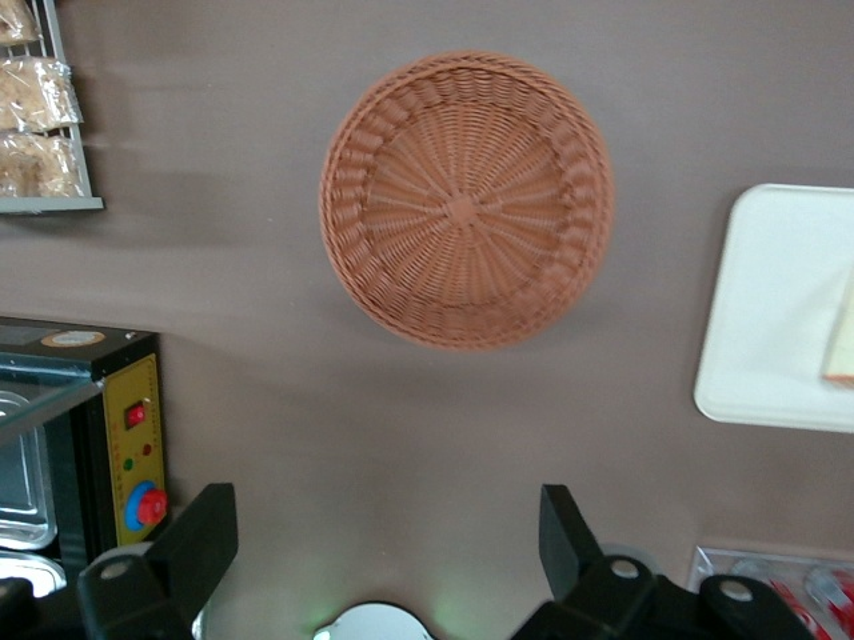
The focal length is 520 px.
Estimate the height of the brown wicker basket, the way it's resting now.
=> 5.7 cm
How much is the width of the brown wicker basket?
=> 29.2 cm
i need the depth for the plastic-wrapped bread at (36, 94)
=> 55.4 cm
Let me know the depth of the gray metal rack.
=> 56.0 cm
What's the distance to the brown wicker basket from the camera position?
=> 56.1 cm
